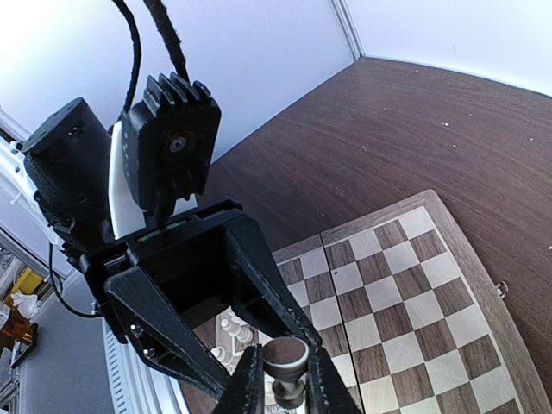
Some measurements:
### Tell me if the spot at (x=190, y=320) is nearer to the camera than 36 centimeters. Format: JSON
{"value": true}

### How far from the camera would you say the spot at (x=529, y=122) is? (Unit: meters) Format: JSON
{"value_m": 0.318}

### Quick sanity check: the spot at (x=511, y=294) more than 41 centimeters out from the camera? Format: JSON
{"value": false}

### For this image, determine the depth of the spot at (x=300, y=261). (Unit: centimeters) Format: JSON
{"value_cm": 32.0}

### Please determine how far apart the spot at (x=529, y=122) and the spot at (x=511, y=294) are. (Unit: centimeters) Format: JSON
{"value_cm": 28.2}

